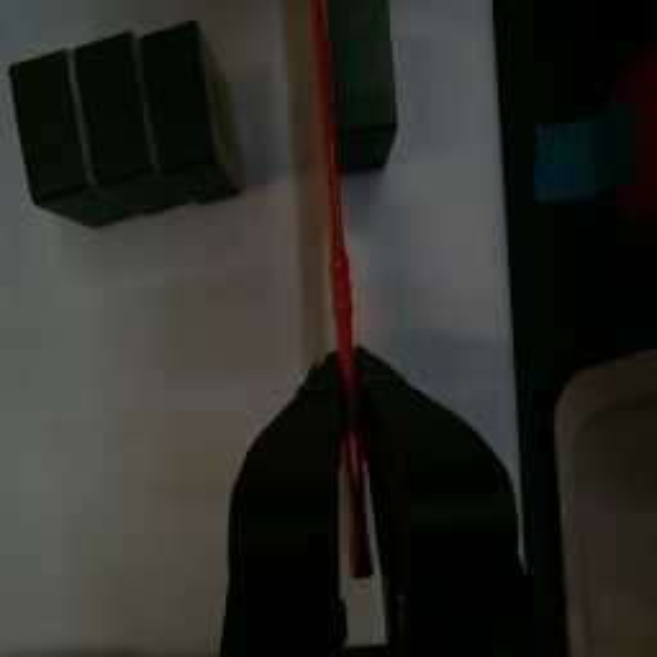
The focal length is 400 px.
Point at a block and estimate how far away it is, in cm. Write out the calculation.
Pixel: (360, 32)
Edges: (335, 87), (394, 82)
Span in the image = √((394 - 335)² + (87 - 82)²) = 59 px
Actual span ≈ 1.9 cm
Depth = focal length · actual span / span in the image = 400 · 1.9 / 59 = 12.9 cm
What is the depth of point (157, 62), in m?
0.127
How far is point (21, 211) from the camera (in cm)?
17.1
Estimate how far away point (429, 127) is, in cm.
16.7
